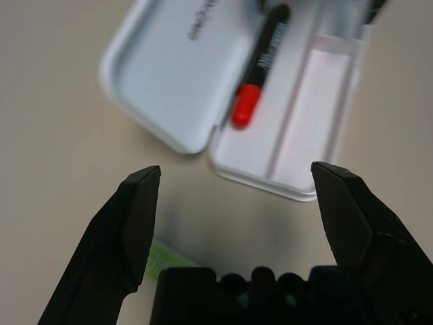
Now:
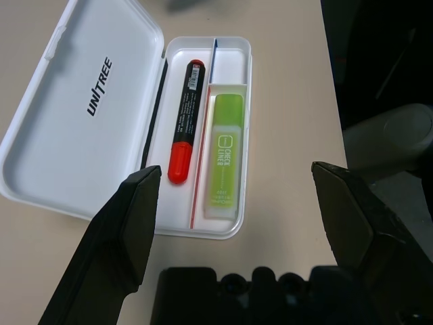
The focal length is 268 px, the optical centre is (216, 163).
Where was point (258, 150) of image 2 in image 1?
[356, 114]
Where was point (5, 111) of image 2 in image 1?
[102, 34]
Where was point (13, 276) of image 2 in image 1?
[92, 186]
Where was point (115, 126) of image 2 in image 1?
[210, 59]
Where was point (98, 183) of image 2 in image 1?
[186, 112]
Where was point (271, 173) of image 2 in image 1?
[368, 141]
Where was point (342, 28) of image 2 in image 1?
out of view
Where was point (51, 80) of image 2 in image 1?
out of view
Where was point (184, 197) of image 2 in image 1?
[266, 146]
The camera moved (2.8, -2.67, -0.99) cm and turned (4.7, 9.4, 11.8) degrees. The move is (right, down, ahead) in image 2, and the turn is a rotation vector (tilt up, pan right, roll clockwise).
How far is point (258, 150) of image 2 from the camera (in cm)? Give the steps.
Match in image 1: (356, 114)
Lens distortion: small
Without the rotation = (356, 114) rotated by (-4.7, -9.4, -11.8) degrees = (293, 118)
Shift in x = 293 - 258 = 35 px
Pixels from centre = 293 - 216 = 77 px
Depth = (focal length × move right - pixels from centre × move ahead) / shift = (268 × 2.8 - 77 × (-0.99)) / 35 = (750.4 - (-76.23)) / 35 = 826.63 / 35 = 23.6 cm
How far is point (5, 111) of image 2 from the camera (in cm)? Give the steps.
Match in image 1: (102, 34)
Lens distortion: small
Without the rotation = (102, 34) rotated by (-4.7, -9.4, -11.8) degrees = (27, 81)
Shift in y = 81 - 111 = -30 px
Pixels from centre = 81 - 163 = -82 px
Depth = (focal length × move down - pixels from centre × move ahead) / shift = (268 × (-2.67) - (-82) × (-0.99)) / (-30) = (-715.56 - 81.18) / (-30) = -796.74 / (-30) = 26.6 cm
